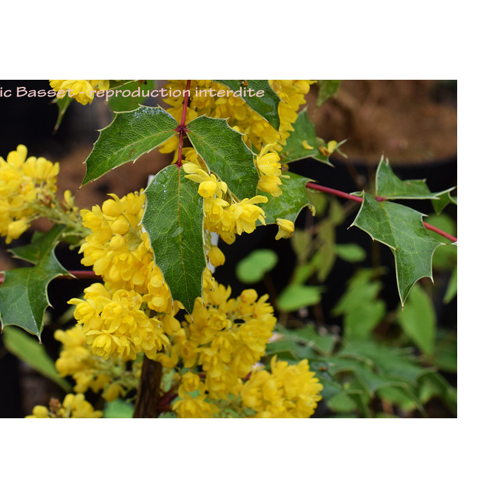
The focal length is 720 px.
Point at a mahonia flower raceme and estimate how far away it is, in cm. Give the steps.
Location: (222, 336)
Edges: (206, 395), (251, 288)
Span in pixels = √((251 − 206)² + (395 − 288)²) = 116 px
Actual span ≈ 4.0 cm
Distance from the camera = focal length × actual span ÷ span in pixels = 720 × 4.0 ÷ 116 = 24.8 cm
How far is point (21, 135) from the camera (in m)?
0.295
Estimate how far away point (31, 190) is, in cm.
26.3
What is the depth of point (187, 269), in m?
0.204
